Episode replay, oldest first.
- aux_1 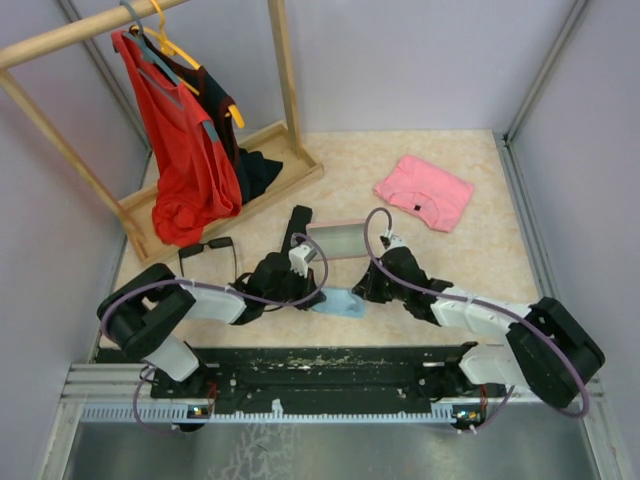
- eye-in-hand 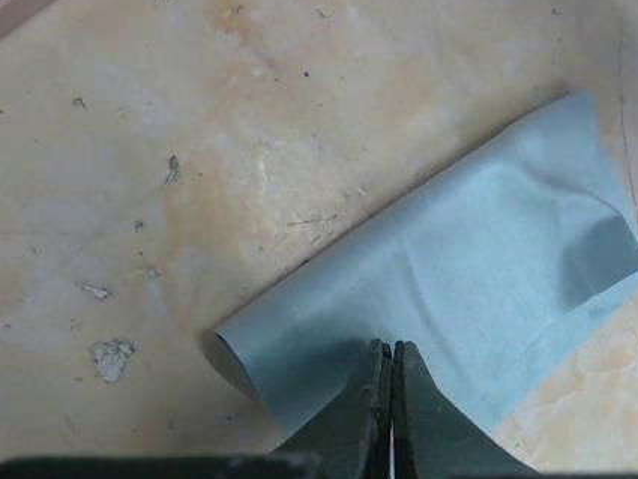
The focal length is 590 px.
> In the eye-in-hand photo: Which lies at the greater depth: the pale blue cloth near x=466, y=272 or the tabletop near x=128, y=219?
Comparing the pale blue cloth near x=466, y=272 with the tabletop near x=128, y=219, the object at greater depth is the pale blue cloth.
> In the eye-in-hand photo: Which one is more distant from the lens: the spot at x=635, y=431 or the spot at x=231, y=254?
Between the spot at x=635, y=431 and the spot at x=231, y=254, the one lying at greater depth is the spot at x=635, y=431.
